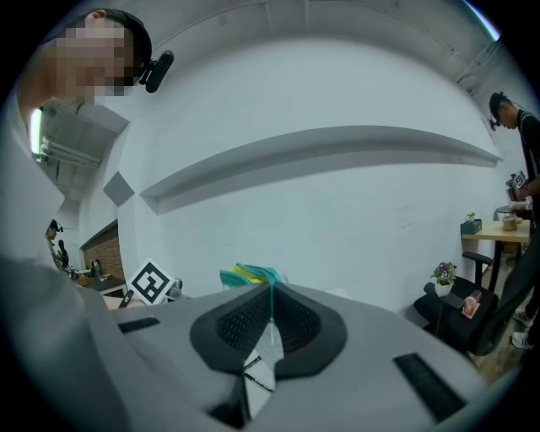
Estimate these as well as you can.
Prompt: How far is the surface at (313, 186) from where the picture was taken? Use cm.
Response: about 63.2 cm

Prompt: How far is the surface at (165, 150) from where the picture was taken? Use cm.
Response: about 63.8 cm

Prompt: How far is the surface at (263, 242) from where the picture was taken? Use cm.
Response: about 65.2 cm

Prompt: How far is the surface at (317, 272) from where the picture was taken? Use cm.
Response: about 59.6 cm

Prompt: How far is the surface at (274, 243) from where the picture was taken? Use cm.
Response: about 64.2 cm

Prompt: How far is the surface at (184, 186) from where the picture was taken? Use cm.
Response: about 76.0 cm

